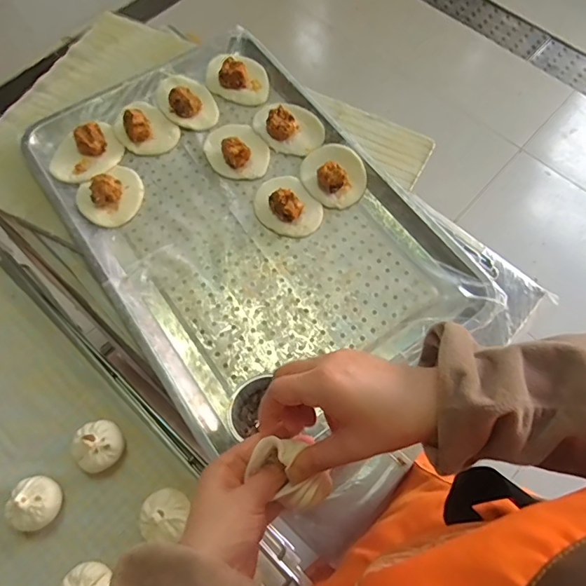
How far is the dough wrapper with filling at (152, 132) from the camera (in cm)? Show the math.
Opposite edges: (122, 109), (169, 151)
Actual size ≈ 9.1 cm
Size in pixels = √((169 - 122)² + (151 - 109)²) = 63 px
Focal length ≈ 460 px
Depth = focal length × actual size / size in pixels = 460 × 9.1 / 63 = 66.4 cm
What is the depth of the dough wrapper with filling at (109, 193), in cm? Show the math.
Opposite edges: (80, 213), (142, 180)
Actual size ≈ 9.3 cm
Size in pixels = √((142 - 80)² + (213 - 180)²) = 70 px
Depth = focal length × actual size / size in pixels = 460 × 9.3 / 70 = 61.1 cm
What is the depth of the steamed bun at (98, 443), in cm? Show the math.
Opposite edges: (98, 420), (97, 473)
Actual size ≈ 6.0 cm
Size in pixels = √((98 - 97)² + (473 - 420)²) = 53 px
Depth = focal length × actual size / size in pixels = 460 × 6.0 / 53 = 52.1 cm
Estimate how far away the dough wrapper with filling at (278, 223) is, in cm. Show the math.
Opposite edges: (253, 206), (323, 207)
Actual size ≈ 9.3 cm
Size in pixels = √((323 - 253)² + (207 - 206)²) = 70 px
Depth = focal length × actual size / size in pixels = 460 × 9.3 / 70 = 61.1 cm
